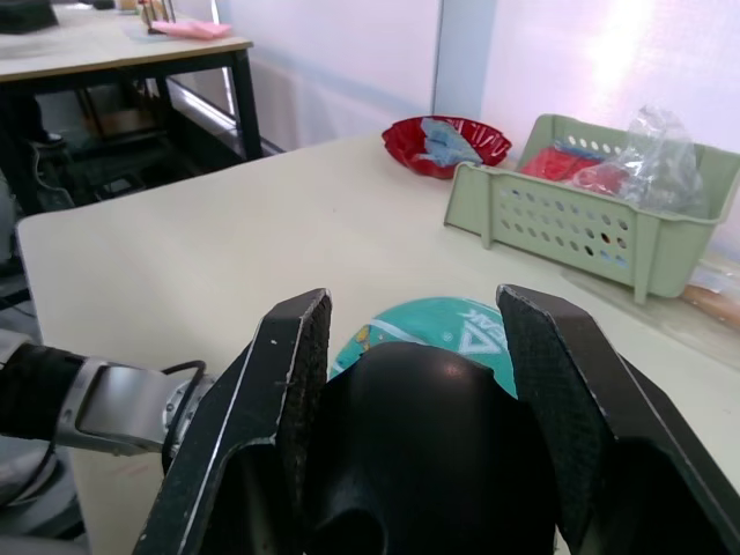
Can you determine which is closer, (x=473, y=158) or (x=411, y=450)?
(x=411, y=450)

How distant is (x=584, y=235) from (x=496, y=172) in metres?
0.129

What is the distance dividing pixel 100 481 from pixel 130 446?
0.335 ft

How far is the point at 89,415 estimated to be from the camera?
298mm

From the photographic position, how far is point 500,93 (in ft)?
2.967

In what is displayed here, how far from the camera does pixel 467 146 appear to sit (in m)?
0.772

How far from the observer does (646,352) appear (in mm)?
470

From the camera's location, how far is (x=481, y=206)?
60.0cm

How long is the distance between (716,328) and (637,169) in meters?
0.197

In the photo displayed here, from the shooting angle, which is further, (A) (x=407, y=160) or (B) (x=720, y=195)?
(A) (x=407, y=160)

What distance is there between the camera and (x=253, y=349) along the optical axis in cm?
7.0

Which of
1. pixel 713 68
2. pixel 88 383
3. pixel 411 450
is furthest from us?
pixel 713 68

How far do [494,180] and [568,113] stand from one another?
1.145ft

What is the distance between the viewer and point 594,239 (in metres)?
0.529

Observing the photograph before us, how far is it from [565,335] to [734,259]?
2.373ft

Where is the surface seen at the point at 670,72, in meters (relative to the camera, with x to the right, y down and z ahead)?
(0.444, -0.296, 0.660)

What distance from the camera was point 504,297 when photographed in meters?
0.095

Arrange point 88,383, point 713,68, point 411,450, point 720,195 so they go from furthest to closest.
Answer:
point 713,68 > point 720,195 > point 88,383 > point 411,450

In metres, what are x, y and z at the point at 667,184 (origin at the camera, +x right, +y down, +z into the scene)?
(0.340, -0.101, 0.509)

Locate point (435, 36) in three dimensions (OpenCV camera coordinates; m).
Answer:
(0.147, -0.527, 1.002)

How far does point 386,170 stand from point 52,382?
0.624m

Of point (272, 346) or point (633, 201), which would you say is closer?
point (272, 346)

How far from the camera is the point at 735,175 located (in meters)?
0.523
